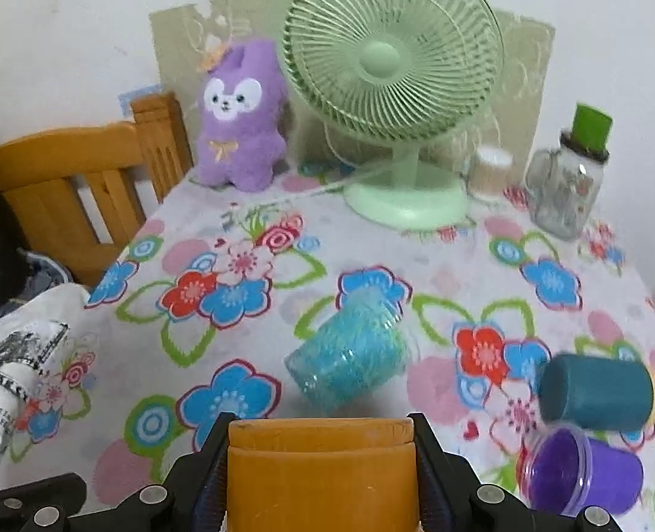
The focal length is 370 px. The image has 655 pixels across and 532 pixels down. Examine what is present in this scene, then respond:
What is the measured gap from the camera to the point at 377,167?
524 millimetres

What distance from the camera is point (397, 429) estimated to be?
0.284 feet

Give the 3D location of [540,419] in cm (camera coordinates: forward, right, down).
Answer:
(25.9, 18.2, 12.2)

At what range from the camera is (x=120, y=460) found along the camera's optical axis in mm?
236

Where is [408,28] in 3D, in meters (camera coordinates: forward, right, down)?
(0.269, 0.068, -0.206)

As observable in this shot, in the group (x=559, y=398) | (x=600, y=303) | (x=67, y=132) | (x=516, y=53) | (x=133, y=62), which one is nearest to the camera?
(x=559, y=398)

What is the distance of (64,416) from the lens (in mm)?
262

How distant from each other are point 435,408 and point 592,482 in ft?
0.464

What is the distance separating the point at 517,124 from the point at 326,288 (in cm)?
40.6

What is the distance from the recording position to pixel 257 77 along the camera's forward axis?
46.4 cm

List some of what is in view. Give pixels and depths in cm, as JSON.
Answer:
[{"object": "green fan", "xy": [391, 88], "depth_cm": 31.5}, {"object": "purple plush toy", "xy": [242, 116], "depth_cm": 47.2}, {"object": "teal cup", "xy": [598, 392], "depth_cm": 22.4}, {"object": "light blue cup", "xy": [349, 353], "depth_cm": 24.7}, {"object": "purple cup", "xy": [586, 474], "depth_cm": 15.7}, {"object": "green lid", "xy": [591, 127], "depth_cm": 35.8}]

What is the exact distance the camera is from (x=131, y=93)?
54.4 centimetres

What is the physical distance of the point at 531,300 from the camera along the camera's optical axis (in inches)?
14.29

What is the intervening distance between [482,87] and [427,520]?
13.61 inches

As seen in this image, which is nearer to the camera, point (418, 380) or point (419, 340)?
point (418, 380)

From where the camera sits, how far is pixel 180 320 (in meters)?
0.349

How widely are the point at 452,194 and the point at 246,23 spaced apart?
1.272 ft

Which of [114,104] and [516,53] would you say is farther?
[114,104]
